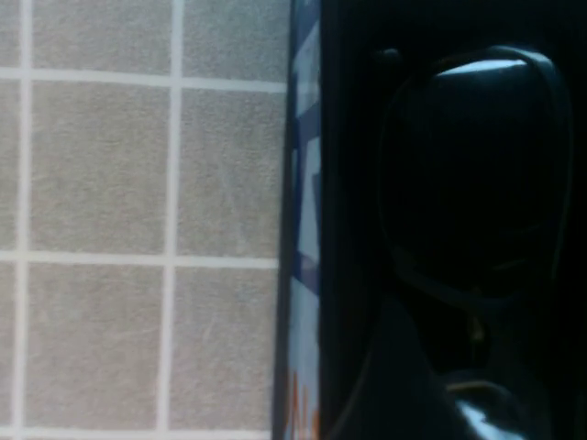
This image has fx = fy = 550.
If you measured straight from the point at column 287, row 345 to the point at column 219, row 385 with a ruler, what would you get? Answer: The Euclidean distance from the point at column 287, row 345 to the point at column 219, row 385 measures 2.2 centimeters.
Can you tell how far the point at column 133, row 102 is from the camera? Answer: From the lens, the point at column 133, row 102 is about 14.9 centimeters away.
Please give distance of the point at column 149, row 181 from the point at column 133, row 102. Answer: The vector from the point at column 149, row 181 to the point at column 133, row 102 has a length of 2.1 centimeters.
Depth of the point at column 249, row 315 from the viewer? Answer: Measured from the camera, the point at column 249, row 315 is 15.3 centimeters away.
